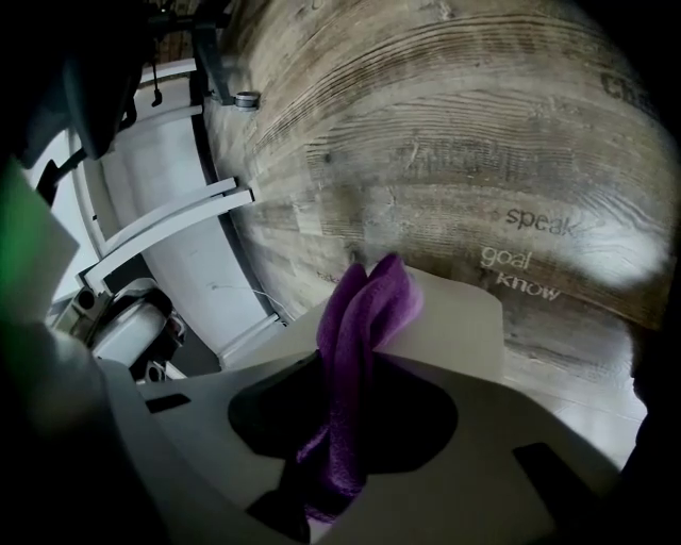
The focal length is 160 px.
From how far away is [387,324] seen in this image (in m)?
0.104

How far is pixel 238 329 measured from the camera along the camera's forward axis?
1.357m

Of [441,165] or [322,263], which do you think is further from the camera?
[322,263]

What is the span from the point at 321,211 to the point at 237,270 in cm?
127.2

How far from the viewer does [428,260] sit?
0.213m

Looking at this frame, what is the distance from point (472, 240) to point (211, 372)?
1.478 metres

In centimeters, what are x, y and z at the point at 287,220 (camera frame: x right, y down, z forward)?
(-16.4, -15.8, 44.9)

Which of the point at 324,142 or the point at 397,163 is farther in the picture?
the point at 324,142

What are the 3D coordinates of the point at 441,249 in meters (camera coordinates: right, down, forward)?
(0.129, -0.033, 0.193)

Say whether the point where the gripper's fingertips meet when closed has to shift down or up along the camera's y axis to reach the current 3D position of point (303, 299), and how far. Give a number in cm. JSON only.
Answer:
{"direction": "down", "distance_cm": 5.7}

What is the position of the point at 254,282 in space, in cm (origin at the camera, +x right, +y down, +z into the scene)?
(-81.6, 7.7, 137.8)

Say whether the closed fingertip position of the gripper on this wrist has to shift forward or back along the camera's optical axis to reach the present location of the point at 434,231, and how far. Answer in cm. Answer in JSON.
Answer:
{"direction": "forward", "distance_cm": 8.1}

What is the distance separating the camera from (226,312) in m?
1.239

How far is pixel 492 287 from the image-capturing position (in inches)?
6.34

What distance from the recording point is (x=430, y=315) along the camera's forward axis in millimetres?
158

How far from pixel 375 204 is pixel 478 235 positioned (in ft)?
0.480

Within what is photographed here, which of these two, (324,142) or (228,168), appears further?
(228,168)

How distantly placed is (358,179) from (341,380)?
25.3 centimetres

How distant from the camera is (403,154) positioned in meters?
0.163

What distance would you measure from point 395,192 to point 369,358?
0.662 feet

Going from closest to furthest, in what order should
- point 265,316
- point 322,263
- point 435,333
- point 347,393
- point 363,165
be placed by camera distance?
point 347,393
point 435,333
point 363,165
point 322,263
point 265,316

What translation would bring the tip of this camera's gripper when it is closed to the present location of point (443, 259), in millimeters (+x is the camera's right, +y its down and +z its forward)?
(141, -73, 89)

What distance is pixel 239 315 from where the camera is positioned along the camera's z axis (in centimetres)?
134.2

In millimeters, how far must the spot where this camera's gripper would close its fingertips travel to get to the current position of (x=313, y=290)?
462

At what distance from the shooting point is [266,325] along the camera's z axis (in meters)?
1.514

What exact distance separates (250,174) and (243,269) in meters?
1.004

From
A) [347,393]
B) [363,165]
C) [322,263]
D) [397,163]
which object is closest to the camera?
[347,393]
